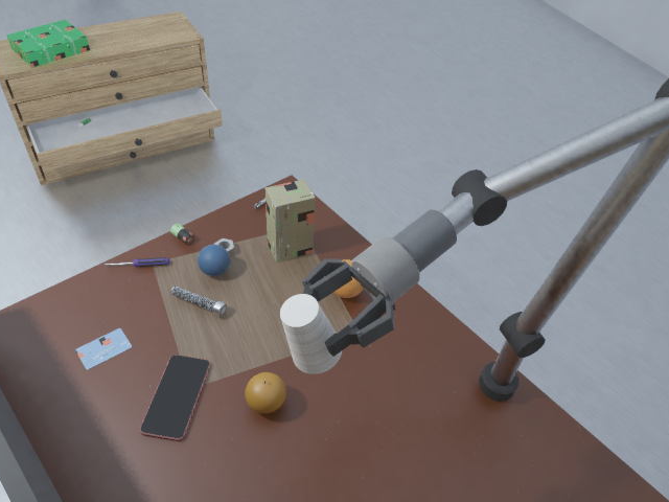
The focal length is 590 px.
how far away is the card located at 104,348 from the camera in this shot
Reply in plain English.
The image puts the card located at 104,348 at a depth of 1.12 m.

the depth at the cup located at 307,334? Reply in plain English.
Seen from the camera, the cup located at 307,334 lies at a depth of 0.68 m.

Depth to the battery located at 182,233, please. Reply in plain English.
The camera is separated from the battery located at 182,233 by 1.30 m.

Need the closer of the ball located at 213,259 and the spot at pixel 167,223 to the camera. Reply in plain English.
The ball located at 213,259 and the spot at pixel 167,223 differ in depth, and the closer of them is the ball located at 213,259.

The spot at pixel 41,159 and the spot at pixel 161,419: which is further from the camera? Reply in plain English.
When the spot at pixel 41,159 and the spot at pixel 161,419 are compared by camera distance, the farther is the spot at pixel 41,159.

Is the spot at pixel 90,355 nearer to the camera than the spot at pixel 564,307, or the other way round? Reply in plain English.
Checking the spot at pixel 564,307 against the spot at pixel 90,355, the one with less depth is the spot at pixel 90,355.

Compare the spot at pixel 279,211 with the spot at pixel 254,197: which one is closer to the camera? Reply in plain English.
Comparing the spot at pixel 279,211 with the spot at pixel 254,197, the nearer to the camera is the spot at pixel 279,211.

